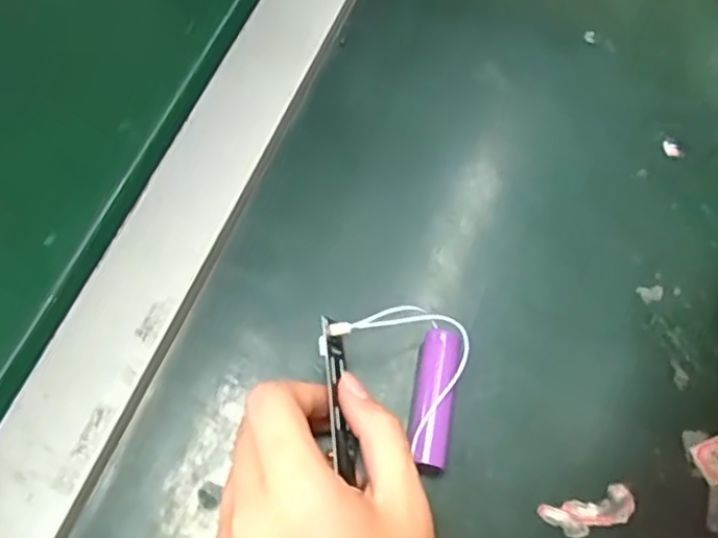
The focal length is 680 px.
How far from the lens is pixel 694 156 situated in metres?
0.407

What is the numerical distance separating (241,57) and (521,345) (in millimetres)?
234

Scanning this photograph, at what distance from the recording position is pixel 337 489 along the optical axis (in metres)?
0.256

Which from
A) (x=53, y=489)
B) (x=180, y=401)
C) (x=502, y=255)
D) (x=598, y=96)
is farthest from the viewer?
(x=598, y=96)

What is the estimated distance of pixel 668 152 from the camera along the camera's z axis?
407mm

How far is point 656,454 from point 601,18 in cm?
27.5

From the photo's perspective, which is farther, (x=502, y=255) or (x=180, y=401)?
(x=502, y=255)

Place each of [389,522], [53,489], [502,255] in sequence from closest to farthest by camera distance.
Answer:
[389,522]
[53,489]
[502,255]

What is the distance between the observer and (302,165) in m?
0.391

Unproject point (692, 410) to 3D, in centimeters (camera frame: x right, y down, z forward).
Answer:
(16.6, 7.0, 34.4)

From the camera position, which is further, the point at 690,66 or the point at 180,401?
the point at 690,66

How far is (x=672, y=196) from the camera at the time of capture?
0.396 meters

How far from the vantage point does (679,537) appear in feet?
1.044

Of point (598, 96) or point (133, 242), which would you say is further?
point (598, 96)

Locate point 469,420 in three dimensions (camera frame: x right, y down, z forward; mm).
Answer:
(53, 74, 331)

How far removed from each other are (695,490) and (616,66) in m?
0.256

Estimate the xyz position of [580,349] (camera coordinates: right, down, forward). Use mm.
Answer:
(113, 41, 349)

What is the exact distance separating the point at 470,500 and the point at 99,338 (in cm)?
19.3

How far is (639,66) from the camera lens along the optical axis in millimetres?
432

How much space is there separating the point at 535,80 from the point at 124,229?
0.859 ft

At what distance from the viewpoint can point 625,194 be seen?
0.392 m

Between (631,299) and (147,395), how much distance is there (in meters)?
0.254

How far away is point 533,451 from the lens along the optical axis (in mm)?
331
